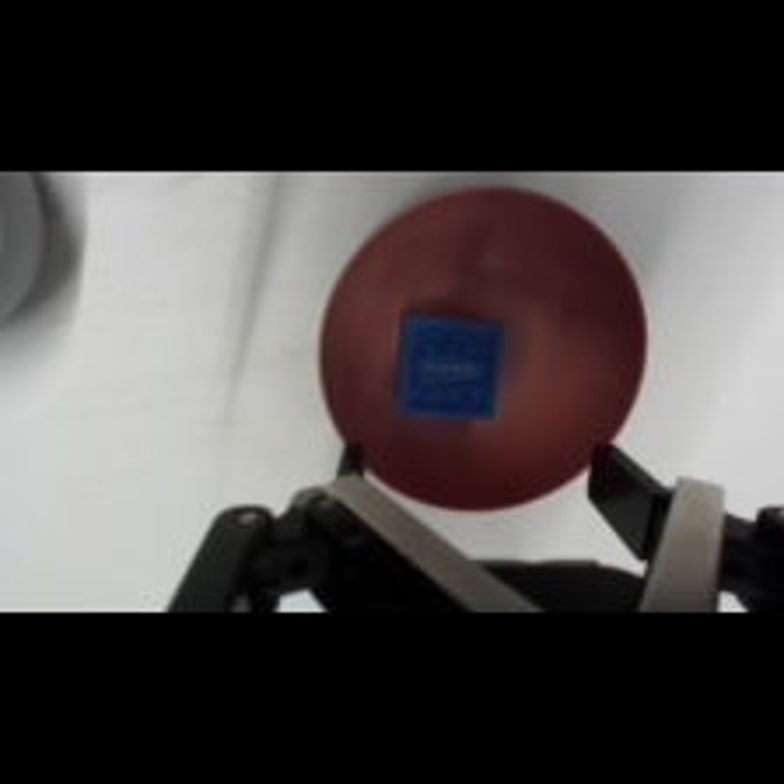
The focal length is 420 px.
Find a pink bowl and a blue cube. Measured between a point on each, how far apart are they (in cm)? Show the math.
Pink bowl: pixel (579, 281), depth ≈ 24.3 cm
Blue cube: pixel (449, 365), depth ≈ 25.4 cm
Gap in the image plane ≈ 8.7 cm
Depth gap = 25.4 - 24.3 = 1.1 cm
Straight-line distance = √(gap in the image plane² + depth gap²) = √(8.7² + 1.1²) = 8.8 cm
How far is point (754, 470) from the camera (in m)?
0.307
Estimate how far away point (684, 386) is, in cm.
29.2
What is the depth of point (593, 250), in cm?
22.2
